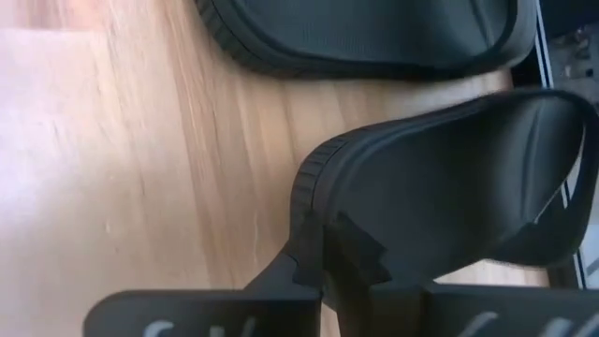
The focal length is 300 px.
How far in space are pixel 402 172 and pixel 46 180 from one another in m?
0.149

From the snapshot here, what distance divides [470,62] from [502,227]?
104mm

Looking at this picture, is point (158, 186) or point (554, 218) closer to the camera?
point (158, 186)

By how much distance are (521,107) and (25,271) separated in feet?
0.830

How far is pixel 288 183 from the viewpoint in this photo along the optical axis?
14.6 centimetres

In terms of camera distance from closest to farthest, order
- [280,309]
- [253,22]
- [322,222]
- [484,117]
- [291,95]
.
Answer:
[280,309] → [322,222] → [253,22] → [291,95] → [484,117]

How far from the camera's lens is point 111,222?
0.109 meters

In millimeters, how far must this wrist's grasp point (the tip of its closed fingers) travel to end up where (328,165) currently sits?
23

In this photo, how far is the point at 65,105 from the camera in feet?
0.343

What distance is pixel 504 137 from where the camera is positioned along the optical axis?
7.17 inches

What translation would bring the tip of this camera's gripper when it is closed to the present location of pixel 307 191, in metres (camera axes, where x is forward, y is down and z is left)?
(0.009, -0.010, 0.007)

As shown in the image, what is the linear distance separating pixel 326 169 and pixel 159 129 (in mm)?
68

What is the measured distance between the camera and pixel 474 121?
0.173m

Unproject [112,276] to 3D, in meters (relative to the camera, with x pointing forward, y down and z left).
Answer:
(0.108, 0.039, 0.067)

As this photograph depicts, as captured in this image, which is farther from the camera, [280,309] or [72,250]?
[72,250]

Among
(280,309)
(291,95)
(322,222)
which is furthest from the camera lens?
(291,95)

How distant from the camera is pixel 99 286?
0.347ft

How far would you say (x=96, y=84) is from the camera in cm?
10.9

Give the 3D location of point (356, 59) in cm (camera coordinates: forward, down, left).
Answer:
(14.6, -5.3, -2.8)

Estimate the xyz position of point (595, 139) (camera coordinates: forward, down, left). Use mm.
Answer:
(187, -19, -186)

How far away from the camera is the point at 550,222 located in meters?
0.188

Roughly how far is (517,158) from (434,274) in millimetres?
91

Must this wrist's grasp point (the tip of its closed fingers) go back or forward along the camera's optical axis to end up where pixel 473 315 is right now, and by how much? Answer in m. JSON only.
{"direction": "back", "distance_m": 0.074}

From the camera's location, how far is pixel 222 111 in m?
0.132

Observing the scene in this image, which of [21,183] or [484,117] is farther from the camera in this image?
[484,117]

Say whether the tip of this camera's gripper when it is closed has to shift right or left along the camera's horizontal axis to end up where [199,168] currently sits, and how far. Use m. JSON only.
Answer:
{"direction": "left", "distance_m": 0.051}

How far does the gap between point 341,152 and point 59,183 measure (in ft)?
0.335
